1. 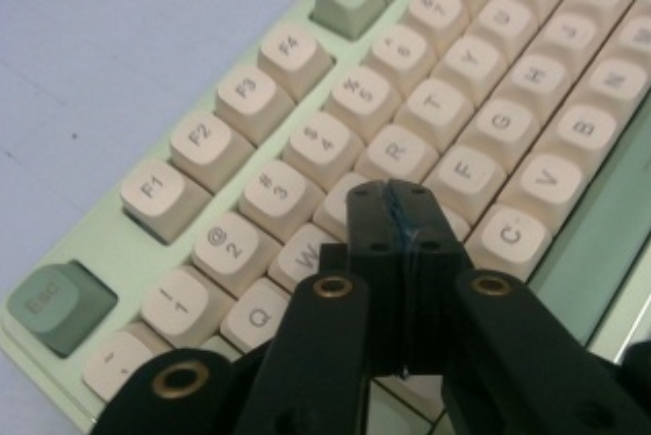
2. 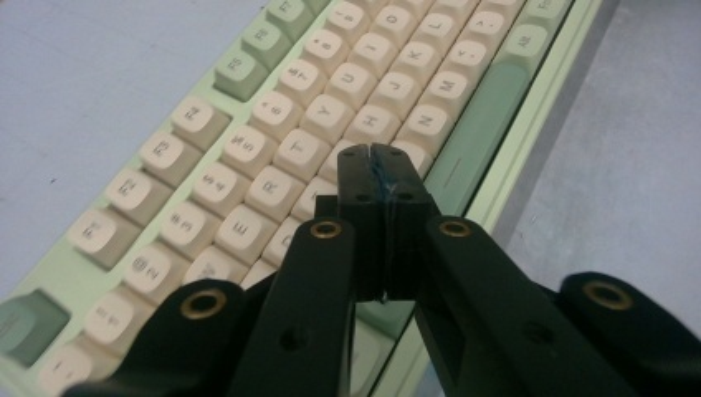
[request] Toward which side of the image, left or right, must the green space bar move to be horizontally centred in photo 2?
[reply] left
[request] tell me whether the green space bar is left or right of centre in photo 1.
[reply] right
